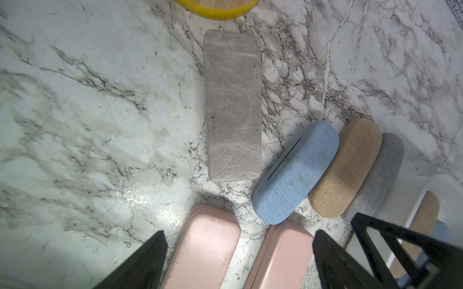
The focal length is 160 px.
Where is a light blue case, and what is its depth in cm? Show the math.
Location: (290, 180)
Endpoints: (260, 217), (333, 127)
Span in the image = sqrt((333 - 260)^2 + (217 - 127)^2) = 116 px
Actual span ≈ 15.4 cm
Depth = focal length * actual span / span in the image = 160 * 15.4 / 116 = 21.2 cm
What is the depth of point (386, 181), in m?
0.255
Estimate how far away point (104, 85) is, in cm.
17.8
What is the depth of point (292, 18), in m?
0.230
